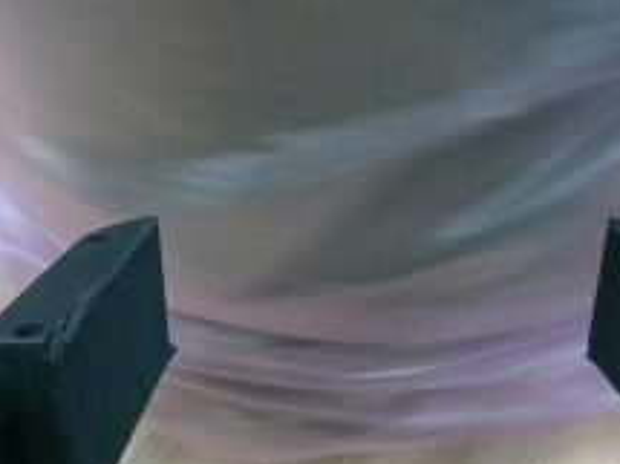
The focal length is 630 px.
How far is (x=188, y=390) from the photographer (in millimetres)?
194

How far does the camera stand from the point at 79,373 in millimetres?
75

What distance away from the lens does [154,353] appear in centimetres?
10.0

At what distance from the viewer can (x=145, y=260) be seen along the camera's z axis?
9.7 centimetres

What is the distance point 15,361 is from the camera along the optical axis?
70 millimetres

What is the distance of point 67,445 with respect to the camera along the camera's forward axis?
0.072 meters

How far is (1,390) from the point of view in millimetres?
71

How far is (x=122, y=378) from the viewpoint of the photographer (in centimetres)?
8.8

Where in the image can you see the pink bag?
(356,165)

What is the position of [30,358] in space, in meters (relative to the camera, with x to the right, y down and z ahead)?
(-0.031, 0.014, 0.069)

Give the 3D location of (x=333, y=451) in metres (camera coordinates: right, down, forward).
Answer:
(0.007, 0.066, 0.187)

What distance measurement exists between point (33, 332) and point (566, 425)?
0.570 ft
